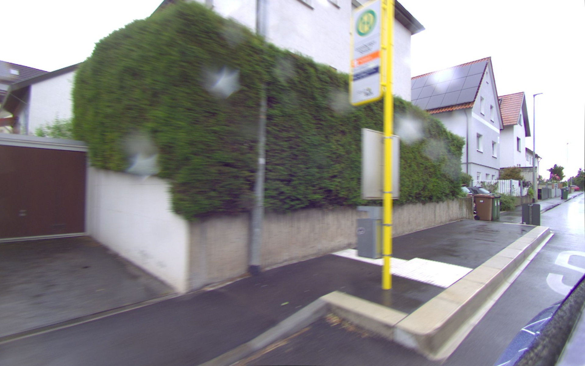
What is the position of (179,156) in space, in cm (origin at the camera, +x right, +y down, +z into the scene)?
(-135, -27, 372)

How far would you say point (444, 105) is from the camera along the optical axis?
2107 centimetres

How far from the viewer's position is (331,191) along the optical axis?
5.57m

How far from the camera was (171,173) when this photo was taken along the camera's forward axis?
3906 millimetres

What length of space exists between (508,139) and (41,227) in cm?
3555

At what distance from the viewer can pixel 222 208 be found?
405 centimetres

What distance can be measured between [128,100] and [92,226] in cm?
423

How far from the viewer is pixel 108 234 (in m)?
6.40

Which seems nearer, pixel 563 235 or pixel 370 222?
pixel 370 222

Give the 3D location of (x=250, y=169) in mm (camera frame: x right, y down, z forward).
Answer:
(-542, -142, 4276)

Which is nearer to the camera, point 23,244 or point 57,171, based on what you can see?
point 23,244

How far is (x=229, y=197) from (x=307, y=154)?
5.15 ft

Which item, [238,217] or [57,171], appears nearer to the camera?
[238,217]

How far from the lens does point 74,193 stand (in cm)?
760

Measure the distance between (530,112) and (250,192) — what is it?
3913 centimetres

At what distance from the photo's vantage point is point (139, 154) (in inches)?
177

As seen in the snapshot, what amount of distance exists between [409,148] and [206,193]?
553cm

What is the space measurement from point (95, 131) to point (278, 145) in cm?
436

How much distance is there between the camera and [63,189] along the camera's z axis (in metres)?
7.44

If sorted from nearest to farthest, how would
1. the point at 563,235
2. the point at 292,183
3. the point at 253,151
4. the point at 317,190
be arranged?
1. the point at 253,151
2. the point at 292,183
3. the point at 317,190
4. the point at 563,235

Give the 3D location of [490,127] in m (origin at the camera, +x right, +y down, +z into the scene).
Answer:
(15.39, -3.84, 23.03)

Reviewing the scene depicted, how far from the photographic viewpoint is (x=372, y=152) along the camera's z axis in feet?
12.5

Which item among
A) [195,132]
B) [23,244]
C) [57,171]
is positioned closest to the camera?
[195,132]
